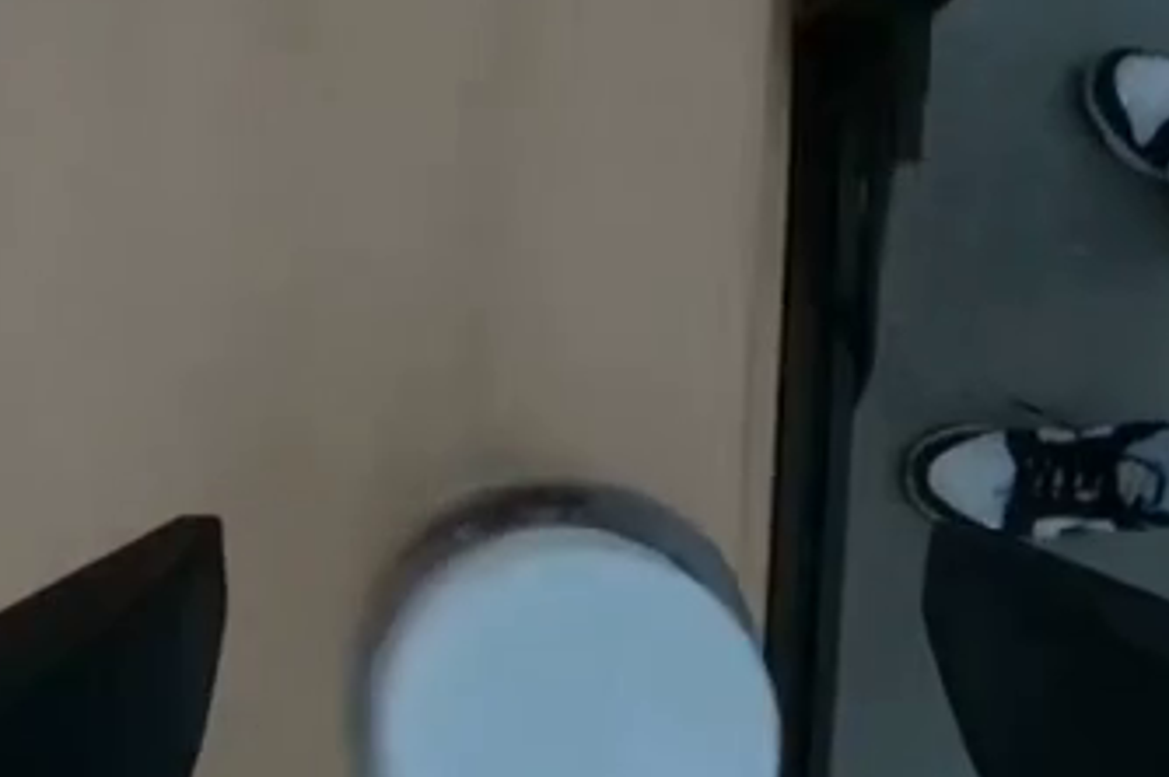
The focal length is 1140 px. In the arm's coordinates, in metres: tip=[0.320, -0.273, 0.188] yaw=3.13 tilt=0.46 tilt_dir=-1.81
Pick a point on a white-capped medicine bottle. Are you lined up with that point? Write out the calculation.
White-capped medicine bottle: pixel (575, 733)
Where the gripper would land: (540, 564)
Offset right in the picture ≈ 0.004 m
Offset up in the picture ≈ -0.021 m
Picture right, in the arm's axes = (cos(yaw), sin(yaw)) = (cos(3.13), sin(3.13)) = (-1.000, 0.012)
Picture up, in the arm's axes = (-sin(yaw), cos(yaw)) = (-0.012, -1.000)
Move = offset right × picture right + offset up × picture up = 0.004 × (-1.000, 0.012) + (-0.021) × (-0.012, -1.000) = (-0.004, 0.021) m
Target = tip + move = (0.320, -0.273) + (-0.004, 0.021) = (0.316, -0.252) m
Length of the move = √((-0.004)² + 0.021²) = 0.021 m
Lined up (within 0.02 m)? 0.021 ≥ 0.02, so no
